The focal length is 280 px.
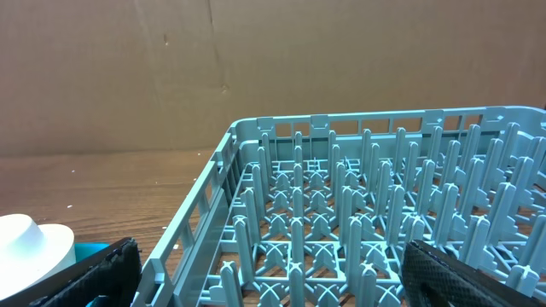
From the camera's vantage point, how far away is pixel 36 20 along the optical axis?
1.806 ft

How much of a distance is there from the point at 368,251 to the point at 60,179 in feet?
1.99

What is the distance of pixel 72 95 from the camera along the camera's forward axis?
616mm

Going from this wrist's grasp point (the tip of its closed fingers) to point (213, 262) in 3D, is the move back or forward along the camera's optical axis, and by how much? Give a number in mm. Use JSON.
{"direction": "forward", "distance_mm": 214}

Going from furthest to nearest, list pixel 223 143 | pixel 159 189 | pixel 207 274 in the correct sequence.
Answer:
pixel 159 189, pixel 223 143, pixel 207 274

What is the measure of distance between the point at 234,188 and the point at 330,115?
200 millimetres

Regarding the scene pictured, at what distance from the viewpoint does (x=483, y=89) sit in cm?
56.7

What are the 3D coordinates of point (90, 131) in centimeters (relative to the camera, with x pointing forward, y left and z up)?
(65.2, 42.9, 4.9)

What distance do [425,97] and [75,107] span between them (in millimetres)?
774

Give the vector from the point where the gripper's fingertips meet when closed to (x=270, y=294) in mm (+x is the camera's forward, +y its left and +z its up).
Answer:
(173, 0, -103)

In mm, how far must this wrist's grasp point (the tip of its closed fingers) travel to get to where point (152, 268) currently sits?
136

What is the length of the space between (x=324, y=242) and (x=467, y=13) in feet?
1.66

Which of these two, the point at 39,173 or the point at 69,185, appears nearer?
the point at 69,185

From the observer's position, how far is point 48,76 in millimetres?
600

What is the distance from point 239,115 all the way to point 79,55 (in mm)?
355

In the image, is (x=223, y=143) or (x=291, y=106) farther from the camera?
(x=291, y=106)

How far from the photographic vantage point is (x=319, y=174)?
45.6cm

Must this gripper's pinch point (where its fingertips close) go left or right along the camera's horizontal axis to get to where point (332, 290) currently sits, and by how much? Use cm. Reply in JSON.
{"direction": "right", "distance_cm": 6.0}

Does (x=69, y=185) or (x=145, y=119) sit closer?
(x=69, y=185)

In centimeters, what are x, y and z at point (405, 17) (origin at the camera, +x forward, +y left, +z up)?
(51.6, -25.4, 25.4)

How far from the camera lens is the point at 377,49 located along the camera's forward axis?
543mm

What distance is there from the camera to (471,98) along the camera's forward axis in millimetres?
575

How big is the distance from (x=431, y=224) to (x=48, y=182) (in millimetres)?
696

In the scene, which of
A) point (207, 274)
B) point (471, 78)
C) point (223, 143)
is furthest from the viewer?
point (471, 78)

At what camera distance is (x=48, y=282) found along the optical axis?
0.208 feet

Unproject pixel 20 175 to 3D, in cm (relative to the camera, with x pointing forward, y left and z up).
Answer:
(60.2, 55.0, -5.0)

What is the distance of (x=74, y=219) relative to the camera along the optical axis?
0.44 metres
